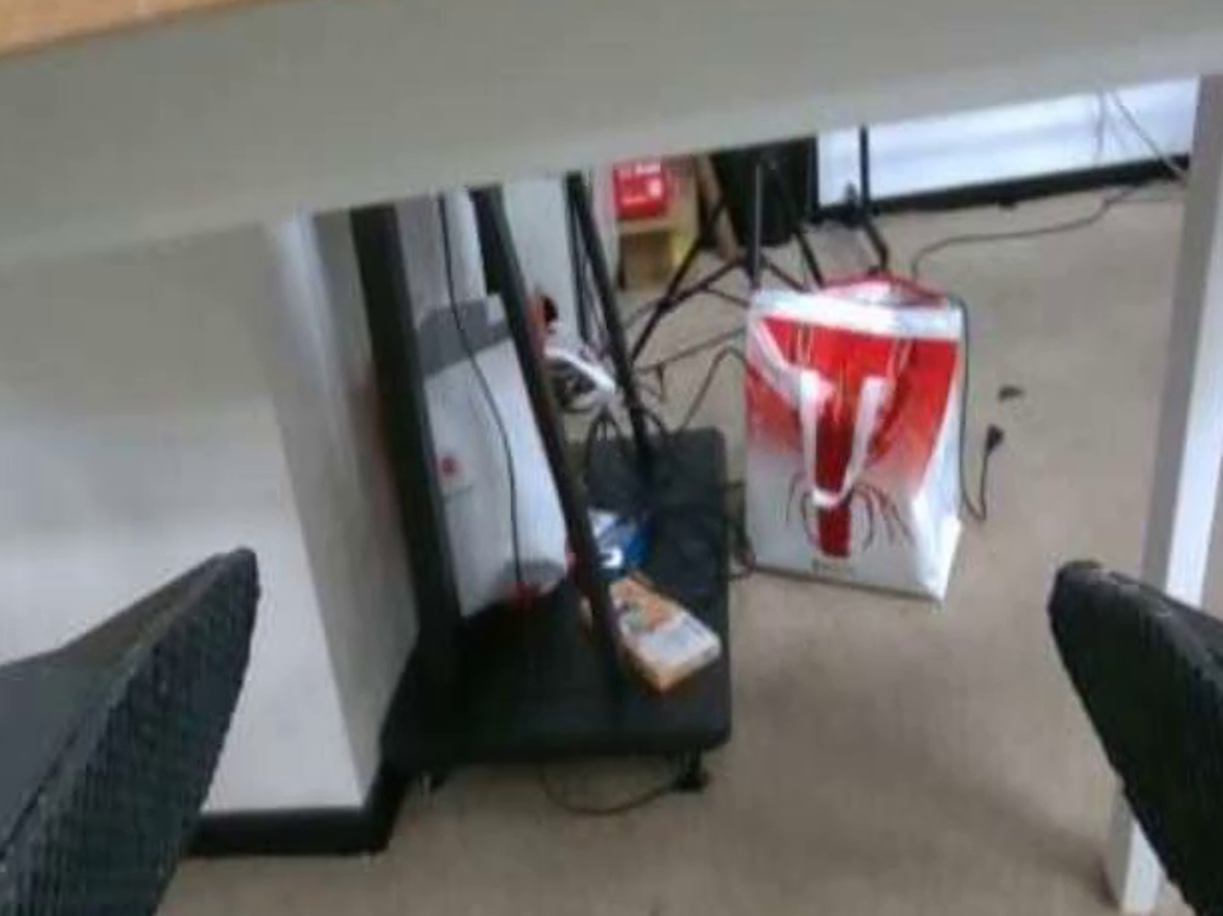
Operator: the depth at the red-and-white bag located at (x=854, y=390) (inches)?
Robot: 49.5 in
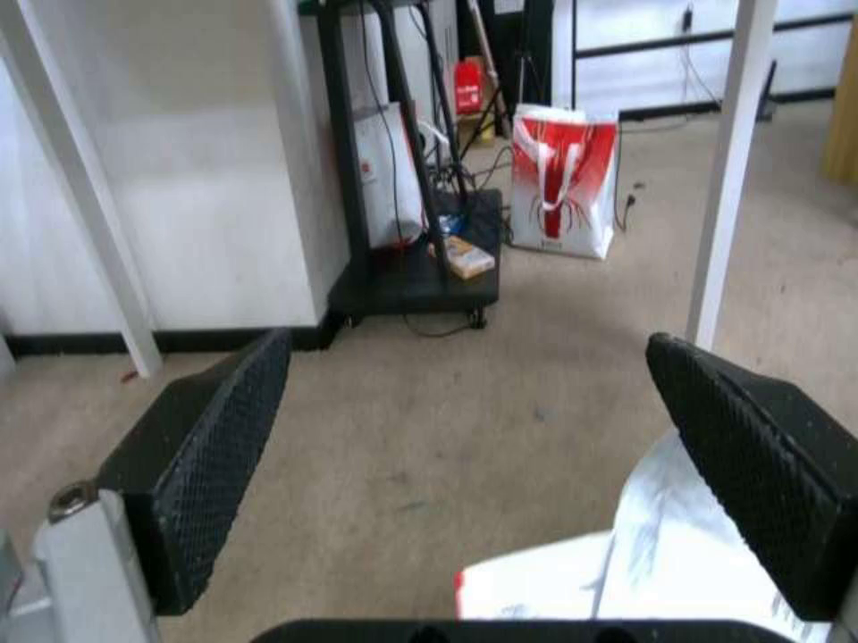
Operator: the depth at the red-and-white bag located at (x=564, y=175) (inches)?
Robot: 45.8 in
